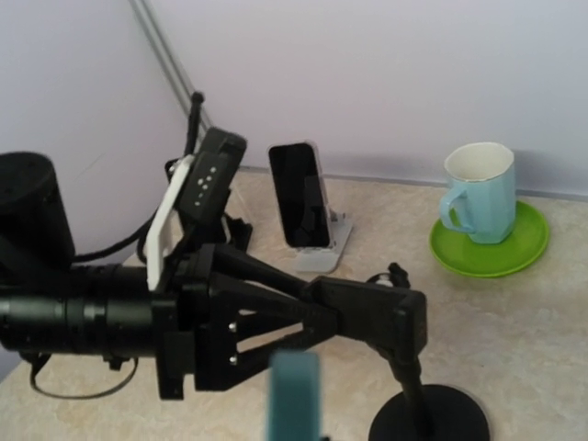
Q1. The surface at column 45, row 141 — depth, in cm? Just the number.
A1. 76.5

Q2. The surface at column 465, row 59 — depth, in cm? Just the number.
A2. 57.9

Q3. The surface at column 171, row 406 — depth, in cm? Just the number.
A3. 54.5

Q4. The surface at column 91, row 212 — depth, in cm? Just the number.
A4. 85.2

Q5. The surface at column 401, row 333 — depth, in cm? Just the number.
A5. 24.9

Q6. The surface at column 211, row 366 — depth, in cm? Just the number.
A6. 25.0

